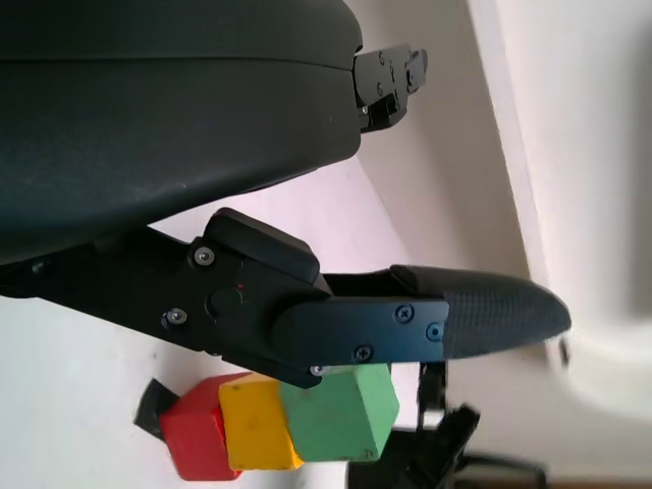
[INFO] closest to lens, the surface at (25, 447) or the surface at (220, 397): The surface at (25, 447).
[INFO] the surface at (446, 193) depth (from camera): 56.2 centimeters.
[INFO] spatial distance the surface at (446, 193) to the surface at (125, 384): 46.6 centimeters.
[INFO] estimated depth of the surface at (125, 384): 22.3 centimeters.
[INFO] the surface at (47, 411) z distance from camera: 18.5 centimeters.
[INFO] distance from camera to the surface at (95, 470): 19.8 centimeters.
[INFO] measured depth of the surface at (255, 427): 22.6 centimeters.
